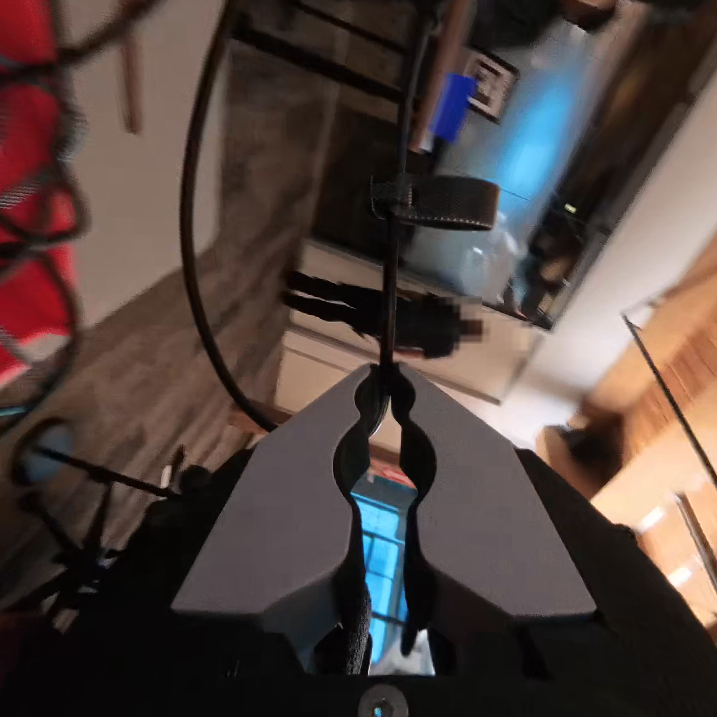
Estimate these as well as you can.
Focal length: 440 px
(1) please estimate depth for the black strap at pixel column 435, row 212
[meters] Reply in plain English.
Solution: The estimated depth of the black strap at pixel column 435, row 212 from the camera is 0.12 meters.
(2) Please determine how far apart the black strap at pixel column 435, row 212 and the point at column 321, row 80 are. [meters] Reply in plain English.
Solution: The distance from the black strap at pixel column 435, row 212 to the point at column 321, row 80 is 3.61 meters.
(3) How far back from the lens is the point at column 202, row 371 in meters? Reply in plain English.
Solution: From where the picture was taken, the point at column 202, row 371 is about 2.78 meters away.
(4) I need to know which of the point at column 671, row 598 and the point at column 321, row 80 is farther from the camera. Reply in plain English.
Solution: Between the point at column 321, row 80 and the point at column 671, row 598, the one that lies farther from the camera is the point at column 321, row 80.
